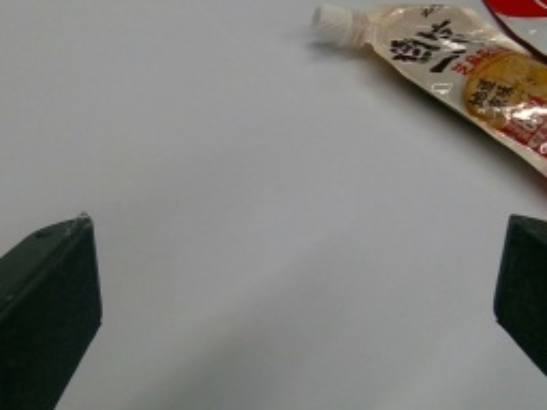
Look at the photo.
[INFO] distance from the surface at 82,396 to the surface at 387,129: 6.6 inches
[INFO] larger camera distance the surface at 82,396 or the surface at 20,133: the surface at 20,133
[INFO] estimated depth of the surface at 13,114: 8.0 inches
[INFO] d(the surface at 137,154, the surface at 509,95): 6.7 inches
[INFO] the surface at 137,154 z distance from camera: 7.7 inches
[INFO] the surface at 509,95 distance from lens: 8.6 inches
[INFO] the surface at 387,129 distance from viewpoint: 8.7 inches
